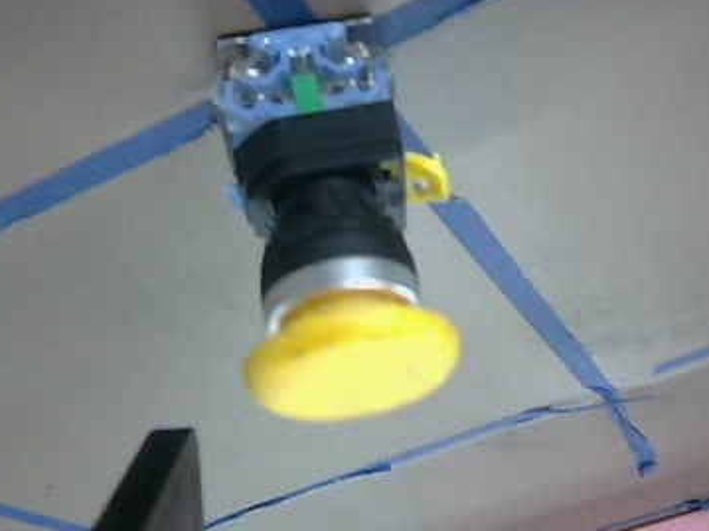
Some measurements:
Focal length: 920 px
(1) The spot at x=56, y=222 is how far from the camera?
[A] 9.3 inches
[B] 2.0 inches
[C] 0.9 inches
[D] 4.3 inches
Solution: A
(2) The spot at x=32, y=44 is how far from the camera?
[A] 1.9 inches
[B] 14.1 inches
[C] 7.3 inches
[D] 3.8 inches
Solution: C
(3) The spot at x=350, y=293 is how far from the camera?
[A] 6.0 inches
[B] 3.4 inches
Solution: A
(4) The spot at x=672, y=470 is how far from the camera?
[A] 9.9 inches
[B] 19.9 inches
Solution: B
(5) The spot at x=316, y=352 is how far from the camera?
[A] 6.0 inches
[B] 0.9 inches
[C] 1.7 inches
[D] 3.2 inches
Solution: A
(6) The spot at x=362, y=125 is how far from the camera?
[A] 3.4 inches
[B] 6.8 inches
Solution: B
